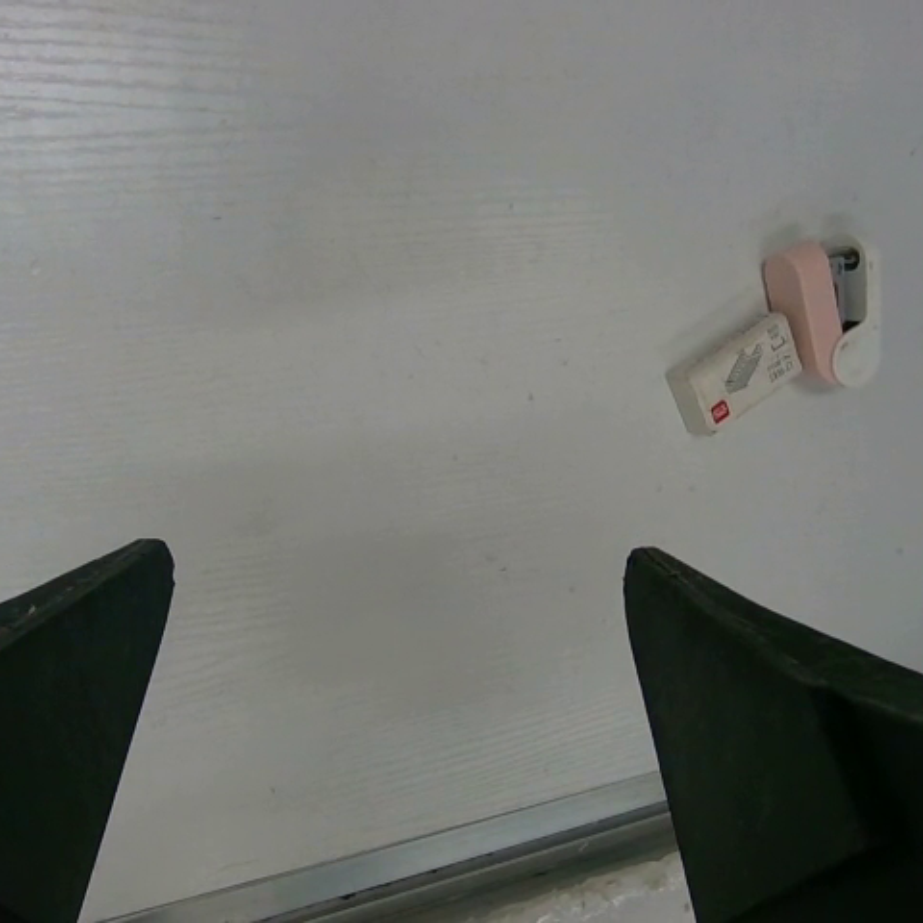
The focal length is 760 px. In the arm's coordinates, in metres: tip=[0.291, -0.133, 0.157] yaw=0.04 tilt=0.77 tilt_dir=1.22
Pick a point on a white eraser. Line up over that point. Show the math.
White eraser: pixel (718, 385)
Spot straight below the gripper: (279, 454)
Error right in the picture ≈ 0.181 m
Error up in the picture ≈ 0.023 m
Picture right, in the arm's axes = (cos(yaw), sin(yaw)) = (cos(0.04), sin(0.04)) = (0.999, 0.040)
Picture up, in the arm's axes = (-sin(yaw), cos(yaw)) = (-0.040, 0.999)
Move = error right × picture right + error up × picture up = 0.181 × (0.999, 0.040) + 0.023 × (-0.040, 0.999) = (0.180, 0.030) m
New position = tip + move = (0.291, -0.133) + (0.180, 0.030) = (0.471, -0.103) m
Length of the move = √(0.180² + 0.030²) = 0.182 m
Lined up before the move (within 0.02 m)? 0.182 ≥ 0.02, so no
